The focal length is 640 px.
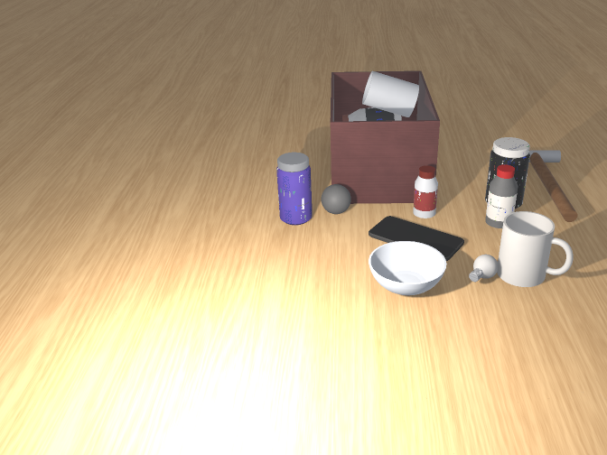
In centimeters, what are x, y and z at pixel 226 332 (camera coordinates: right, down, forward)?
(-11.2, 15.3, 93.1)

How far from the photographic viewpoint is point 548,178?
1255 millimetres

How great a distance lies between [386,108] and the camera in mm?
1290

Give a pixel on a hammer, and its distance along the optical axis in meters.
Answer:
[550, 181], 1.242 meters

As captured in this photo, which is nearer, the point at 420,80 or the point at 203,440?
the point at 203,440

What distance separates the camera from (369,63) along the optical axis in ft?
6.69

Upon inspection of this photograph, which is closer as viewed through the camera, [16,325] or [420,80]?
[16,325]

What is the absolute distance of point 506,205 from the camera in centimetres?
112.1

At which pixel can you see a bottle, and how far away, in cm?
(501,196), 111.3 cm

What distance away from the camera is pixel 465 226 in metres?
1.16

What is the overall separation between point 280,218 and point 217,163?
0.30m

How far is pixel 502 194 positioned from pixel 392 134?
0.23 meters

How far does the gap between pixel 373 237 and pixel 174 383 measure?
0.45 m

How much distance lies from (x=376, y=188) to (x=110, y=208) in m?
0.52

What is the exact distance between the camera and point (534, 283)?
990 mm

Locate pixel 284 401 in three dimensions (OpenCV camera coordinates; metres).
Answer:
(-0.024, 0.221, 0.811)

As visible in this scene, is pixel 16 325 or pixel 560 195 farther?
pixel 560 195

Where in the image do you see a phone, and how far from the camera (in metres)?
[415, 233], 1.128 metres

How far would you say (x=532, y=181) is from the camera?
1.30 meters

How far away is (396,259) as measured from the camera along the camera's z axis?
104.2 cm

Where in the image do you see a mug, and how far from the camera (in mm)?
(528, 250), 958 mm
